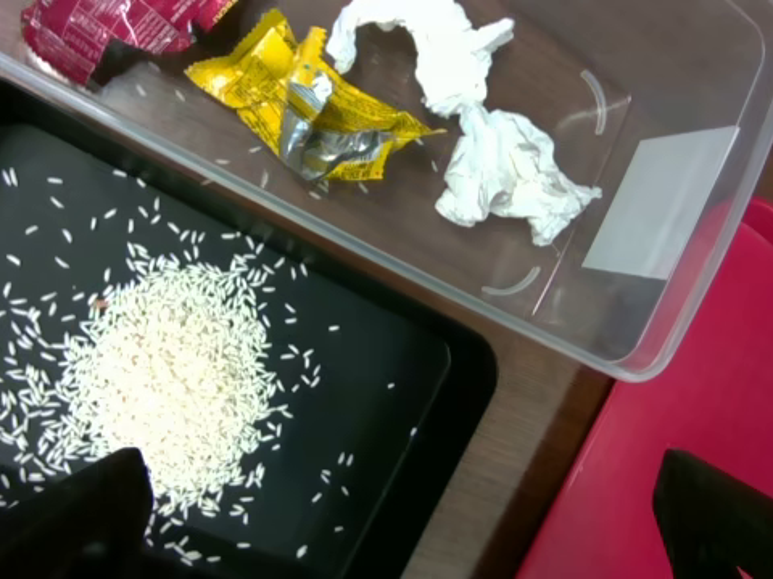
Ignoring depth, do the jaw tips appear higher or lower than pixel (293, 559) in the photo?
higher
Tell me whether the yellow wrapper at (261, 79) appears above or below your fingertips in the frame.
above
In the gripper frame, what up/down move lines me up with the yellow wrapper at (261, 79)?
up by 0.054 m
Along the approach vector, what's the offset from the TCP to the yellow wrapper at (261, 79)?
0.194 m
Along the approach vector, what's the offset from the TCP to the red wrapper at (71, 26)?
0.169 m
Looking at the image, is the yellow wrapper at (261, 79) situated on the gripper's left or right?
left
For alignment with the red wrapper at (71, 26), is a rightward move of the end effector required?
no
